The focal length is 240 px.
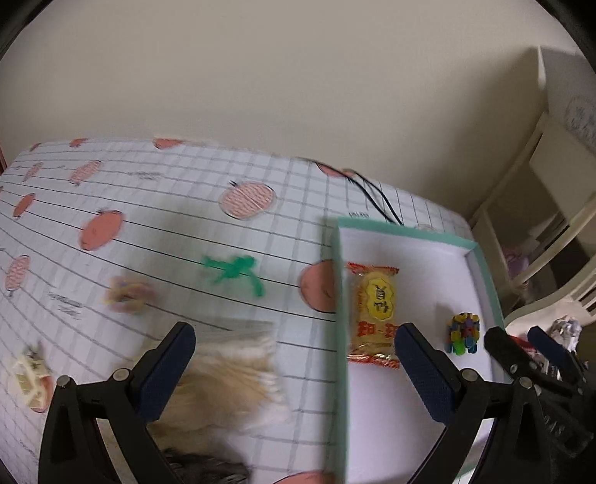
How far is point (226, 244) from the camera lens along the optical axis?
0.25m

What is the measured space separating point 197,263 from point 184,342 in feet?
0.49

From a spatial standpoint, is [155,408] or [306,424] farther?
[306,424]

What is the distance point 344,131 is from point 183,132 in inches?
12.56

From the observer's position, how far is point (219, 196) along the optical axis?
287 millimetres

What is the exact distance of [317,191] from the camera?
0.32m

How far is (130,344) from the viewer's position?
161mm

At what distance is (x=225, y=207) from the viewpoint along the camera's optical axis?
0.28m

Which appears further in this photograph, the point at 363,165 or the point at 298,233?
the point at 363,165

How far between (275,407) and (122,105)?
0.61 metres

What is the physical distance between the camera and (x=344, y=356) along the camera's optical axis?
170mm

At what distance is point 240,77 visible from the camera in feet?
1.07

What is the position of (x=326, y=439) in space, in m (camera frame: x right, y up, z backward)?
(0.025, -0.164, -0.146)

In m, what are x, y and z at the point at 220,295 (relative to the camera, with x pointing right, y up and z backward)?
(-0.072, -0.050, -0.211)

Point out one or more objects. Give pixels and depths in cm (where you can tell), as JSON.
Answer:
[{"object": "green bow", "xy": [235, 271], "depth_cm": 22.8}, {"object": "black cable", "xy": [388, 200]}, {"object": "teal-rimmed white tray", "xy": [482, 261], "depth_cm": 26.5}, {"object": "pastel candy", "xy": [127, 295], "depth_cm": 18.8}, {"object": "yellow snack packet", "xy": [374, 312], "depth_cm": 19.7}, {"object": "multicoloured block toy", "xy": [463, 333], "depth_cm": 19.2}]

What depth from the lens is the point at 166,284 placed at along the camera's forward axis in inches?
8.06

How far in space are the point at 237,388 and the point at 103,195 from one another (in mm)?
322
